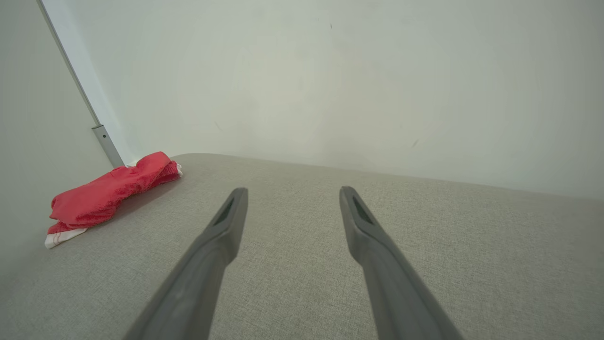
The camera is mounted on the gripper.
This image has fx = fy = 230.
camera to the garment @ column 109, row 193 distance pls
[meters] Number only. 0.327
need distance the garment @ column 109, row 193 to the spot at pixel column 348, row 41
[meters] Number only. 0.484
In this picture, how far from the camera is the spot at pixel column 184, row 125? [meters] Number only. 0.775
Depth-wise, the spot at pixel column 473, row 133 or the spot at pixel column 158, row 251: which comes first? spot at pixel column 158, row 251
